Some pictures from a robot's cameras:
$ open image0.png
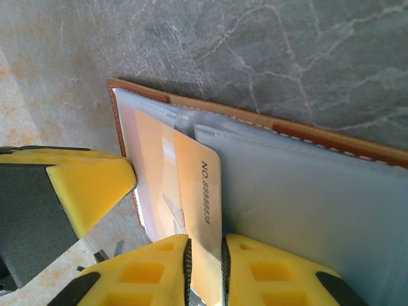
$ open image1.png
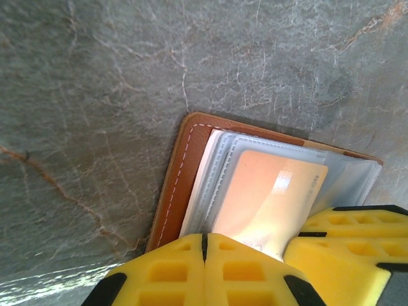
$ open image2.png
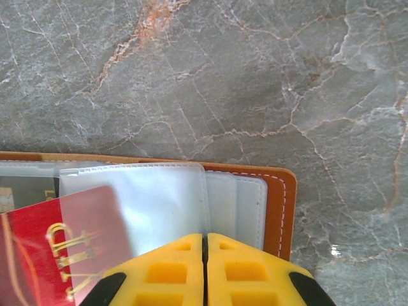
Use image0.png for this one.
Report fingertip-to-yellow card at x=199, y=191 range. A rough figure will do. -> 2cm
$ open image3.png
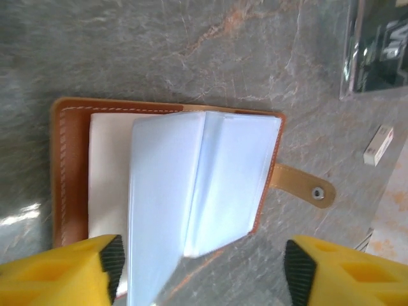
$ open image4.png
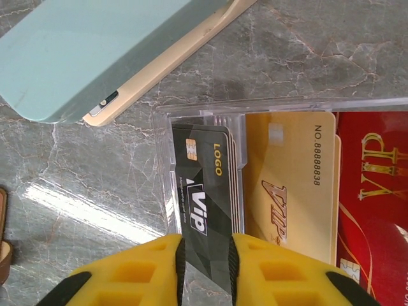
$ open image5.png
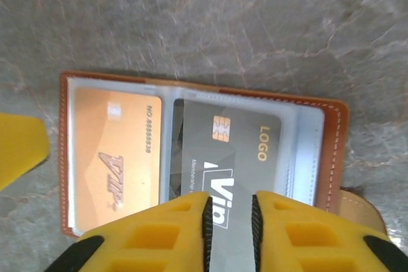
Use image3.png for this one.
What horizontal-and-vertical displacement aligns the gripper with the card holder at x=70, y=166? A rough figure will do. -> 5cm to the left, then 2cm up
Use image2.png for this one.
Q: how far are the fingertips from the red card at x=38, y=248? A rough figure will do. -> 6cm
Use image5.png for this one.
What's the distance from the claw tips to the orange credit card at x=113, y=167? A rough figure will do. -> 9cm
